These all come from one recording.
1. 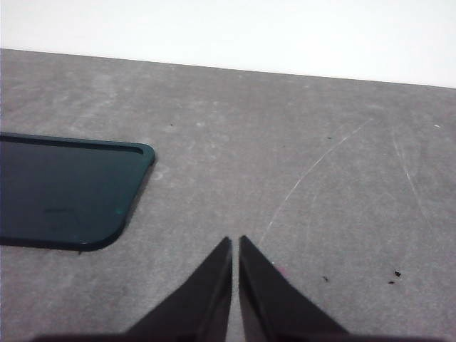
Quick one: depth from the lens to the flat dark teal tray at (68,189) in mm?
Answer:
About 312 millimetres.
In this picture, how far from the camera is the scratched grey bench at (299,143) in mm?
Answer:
About 438 millimetres.
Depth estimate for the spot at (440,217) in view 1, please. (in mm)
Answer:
About 328 millimetres.
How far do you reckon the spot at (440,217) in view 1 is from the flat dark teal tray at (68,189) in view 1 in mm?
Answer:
About 370 millimetres.
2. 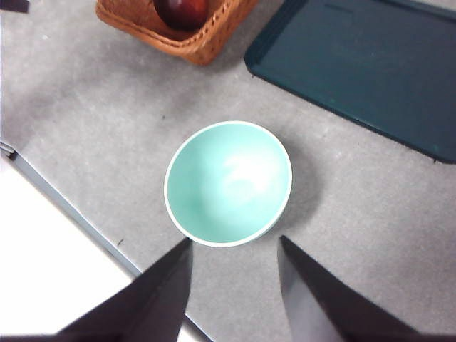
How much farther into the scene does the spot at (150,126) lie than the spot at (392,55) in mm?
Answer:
About 56 millimetres.
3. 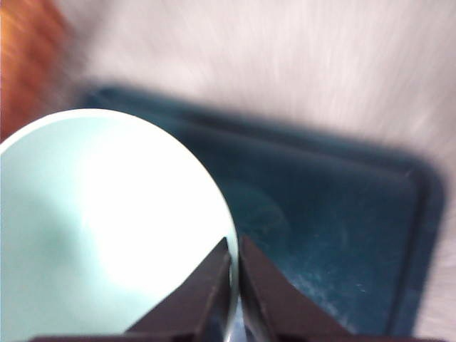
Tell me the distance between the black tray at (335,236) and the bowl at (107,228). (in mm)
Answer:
About 132 millimetres.
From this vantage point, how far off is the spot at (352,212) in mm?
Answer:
About 197 millimetres.
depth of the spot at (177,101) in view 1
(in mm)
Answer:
About 523 millimetres.
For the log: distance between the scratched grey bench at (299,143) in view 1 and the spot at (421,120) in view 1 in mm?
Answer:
About 248 millimetres.
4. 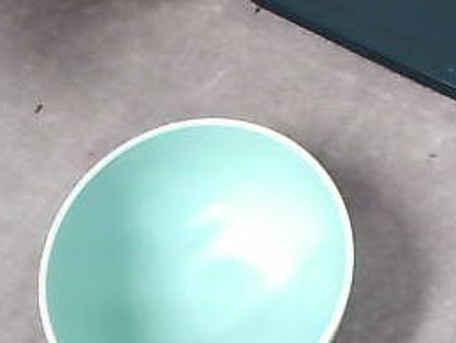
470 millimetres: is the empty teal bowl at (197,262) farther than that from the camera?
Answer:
No.
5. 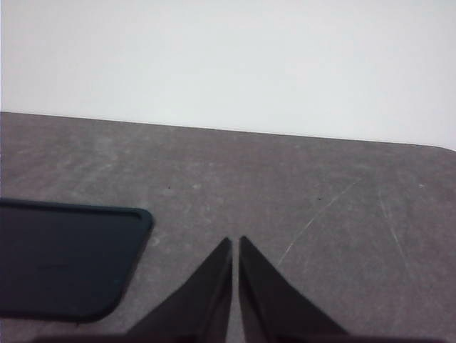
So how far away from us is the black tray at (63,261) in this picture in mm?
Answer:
About 319 millimetres.
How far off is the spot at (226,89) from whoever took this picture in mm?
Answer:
About 689 millimetres.
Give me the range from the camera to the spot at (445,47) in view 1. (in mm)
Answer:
About 645 millimetres.
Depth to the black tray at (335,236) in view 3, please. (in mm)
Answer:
About 198 millimetres.
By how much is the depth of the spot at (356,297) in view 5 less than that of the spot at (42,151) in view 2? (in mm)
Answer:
125 millimetres.
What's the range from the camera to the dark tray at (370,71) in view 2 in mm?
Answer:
About 350 millimetres.
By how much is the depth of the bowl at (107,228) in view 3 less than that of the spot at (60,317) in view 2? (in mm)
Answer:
167 millimetres.
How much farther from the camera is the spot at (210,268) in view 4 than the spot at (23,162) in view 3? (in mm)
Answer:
204 millimetres.
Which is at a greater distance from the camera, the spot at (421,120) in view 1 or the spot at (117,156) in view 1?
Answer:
The spot at (421,120) in view 1.
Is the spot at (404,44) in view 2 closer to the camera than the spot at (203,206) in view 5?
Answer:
Yes.
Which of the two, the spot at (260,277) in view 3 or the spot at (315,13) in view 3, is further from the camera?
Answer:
The spot at (315,13) in view 3.
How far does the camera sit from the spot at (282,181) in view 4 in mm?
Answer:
About 331 millimetres.
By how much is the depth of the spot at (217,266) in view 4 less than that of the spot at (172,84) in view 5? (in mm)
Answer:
340 millimetres.
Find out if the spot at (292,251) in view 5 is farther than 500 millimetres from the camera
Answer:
No.
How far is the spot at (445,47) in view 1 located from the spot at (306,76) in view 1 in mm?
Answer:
About 277 millimetres.
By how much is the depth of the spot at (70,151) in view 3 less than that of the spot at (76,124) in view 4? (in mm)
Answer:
250 millimetres.
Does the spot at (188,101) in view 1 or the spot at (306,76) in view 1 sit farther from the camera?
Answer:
The spot at (306,76) in view 1.
